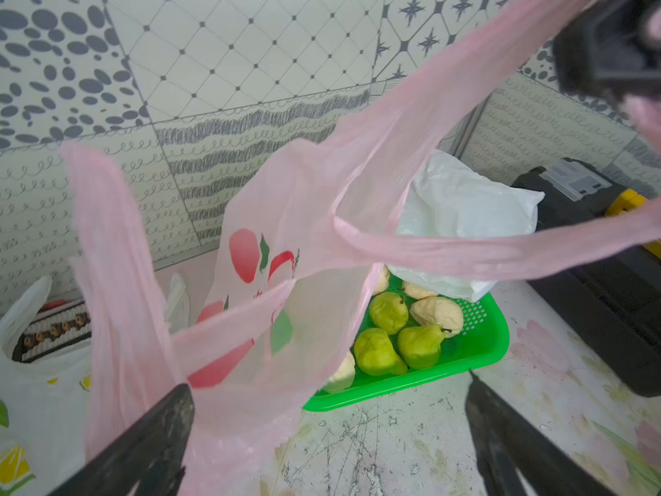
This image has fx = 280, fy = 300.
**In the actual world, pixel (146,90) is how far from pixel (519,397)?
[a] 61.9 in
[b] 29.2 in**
b

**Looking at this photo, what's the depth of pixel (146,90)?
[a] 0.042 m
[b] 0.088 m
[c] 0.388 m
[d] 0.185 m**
c

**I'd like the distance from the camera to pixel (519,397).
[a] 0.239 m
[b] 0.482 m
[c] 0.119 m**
b

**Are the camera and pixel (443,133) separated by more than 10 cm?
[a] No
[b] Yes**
b

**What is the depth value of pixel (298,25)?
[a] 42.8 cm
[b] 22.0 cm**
a

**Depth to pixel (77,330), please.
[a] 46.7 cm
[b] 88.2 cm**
a

